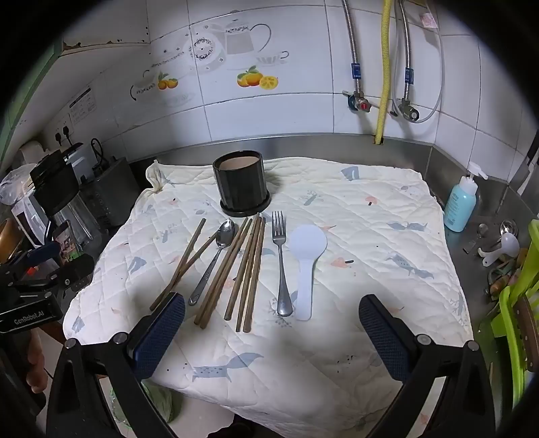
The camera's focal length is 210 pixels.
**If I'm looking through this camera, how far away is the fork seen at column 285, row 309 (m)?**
0.270 m.

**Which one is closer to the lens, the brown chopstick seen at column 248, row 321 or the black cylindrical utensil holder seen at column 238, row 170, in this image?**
The brown chopstick.

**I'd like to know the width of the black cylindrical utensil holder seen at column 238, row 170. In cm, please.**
9.5 cm.

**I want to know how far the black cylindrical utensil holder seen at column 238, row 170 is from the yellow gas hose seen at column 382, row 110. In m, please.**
0.398 m.

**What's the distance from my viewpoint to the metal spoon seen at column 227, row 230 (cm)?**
38.1 cm.

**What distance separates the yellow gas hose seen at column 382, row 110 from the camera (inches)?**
15.8 in.

